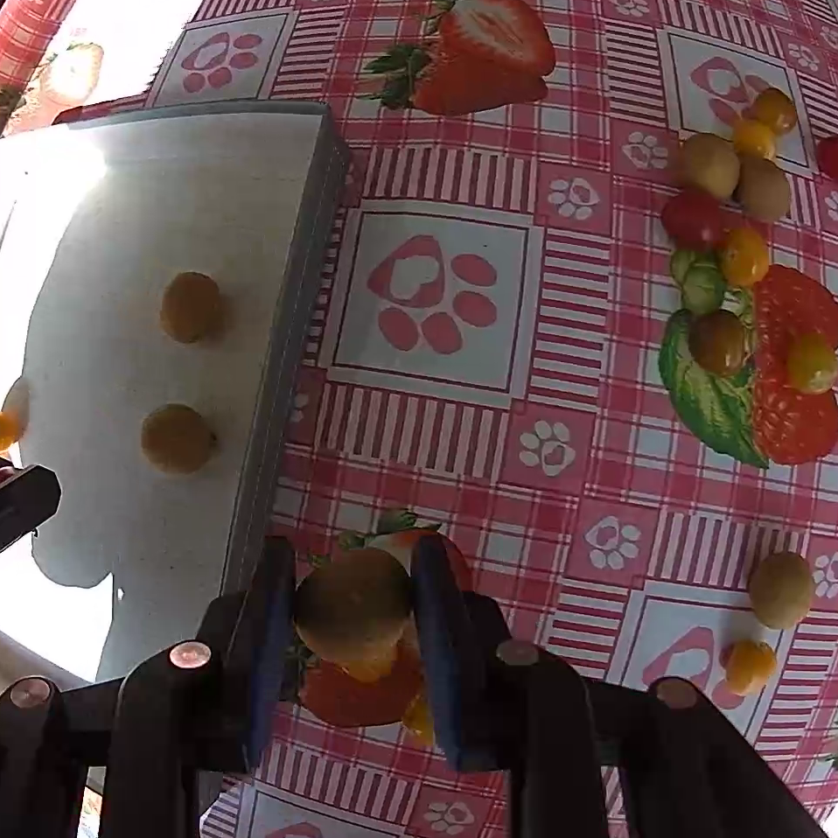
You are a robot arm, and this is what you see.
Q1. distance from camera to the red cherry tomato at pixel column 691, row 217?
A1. The red cherry tomato at pixel column 691, row 217 sits about 15.1 centimeters away.

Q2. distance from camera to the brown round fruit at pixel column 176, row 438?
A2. The brown round fruit at pixel column 176, row 438 sits about 18.8 centimeters away.

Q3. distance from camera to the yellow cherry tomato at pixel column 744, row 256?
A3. The yellow cherry tomato at pixel column 744, row 256 sits about 14.5 centimeters away.

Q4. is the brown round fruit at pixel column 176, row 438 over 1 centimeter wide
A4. yep

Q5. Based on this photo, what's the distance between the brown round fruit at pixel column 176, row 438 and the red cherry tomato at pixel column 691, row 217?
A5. roughly 20.1 centimeters

